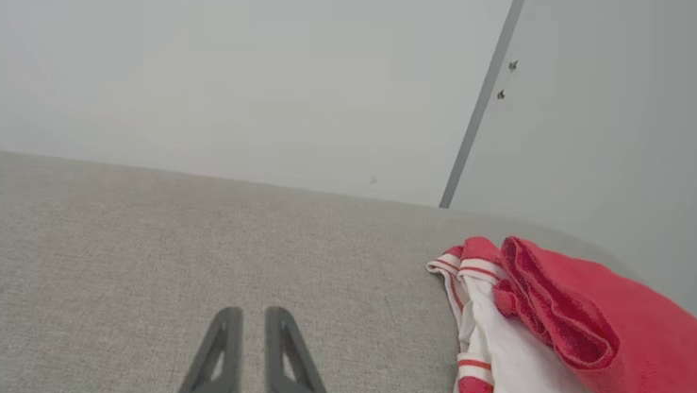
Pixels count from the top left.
Prompt: Which sits in front relative to the camera, the point at column 588, row 324 or the point at column 439, row 6?
Response: Looks like the point at column 588, row 324.

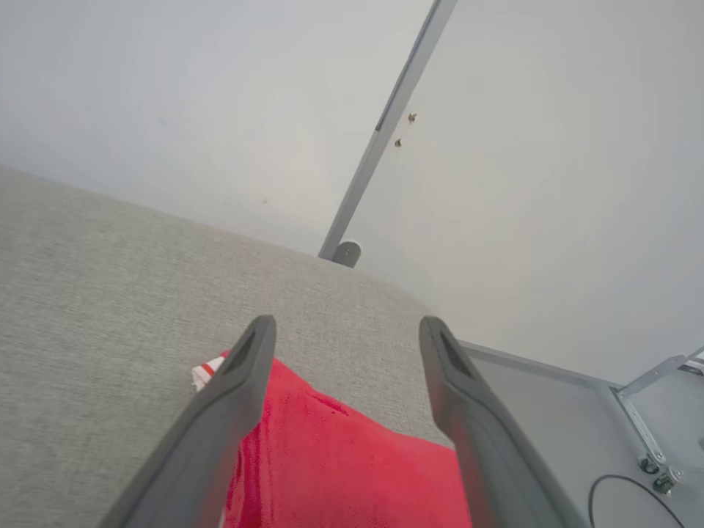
Prompt: Which sits in front relative to the camera, the point at column 70, row 469 or the point at column 493, row 210?
Response: Looks like the point at column 70, row 469.

